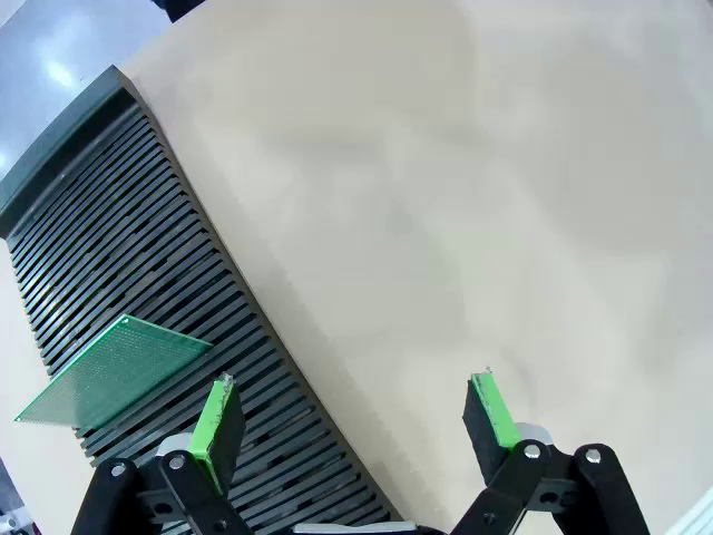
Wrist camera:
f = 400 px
Q1. Report the depth value at the rack located at (x=134, y=223).
A: 0.246 metres
B: 0.130 metres
C: 0.069 metres
A1. A: 0.246 metres

Q2. Report the depth value at the PCB located at (x=111, y=368).
A: 0.184 metres
B: 0.117 metres
A2. A: 0.184 metres

Q3. Report the depth value at the surface at (x=492, y=55).
A: 0.515 metres
B: 0.260 metres
C: 0.131 metres
D: 0.066 metres
A3. B: 0.260 metres

Q4. Report the depth value at the surface at (x=152, y=137).
A: 0.635 metres
B: 0.255 metres
C: 0.402 metres
A4. B: 0.255 metres

